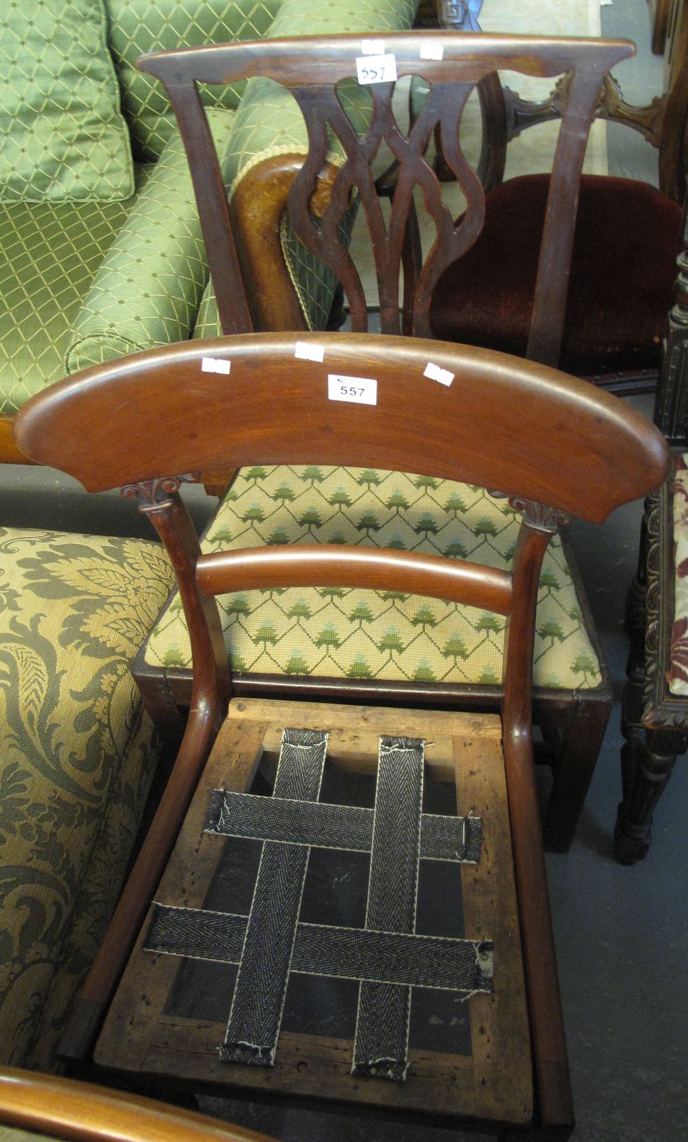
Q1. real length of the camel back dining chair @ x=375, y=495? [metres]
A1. 0.814 m

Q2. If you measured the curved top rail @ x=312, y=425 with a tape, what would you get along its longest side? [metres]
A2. 0.491 m

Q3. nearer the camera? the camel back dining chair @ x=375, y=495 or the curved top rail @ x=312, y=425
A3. The curved top rail

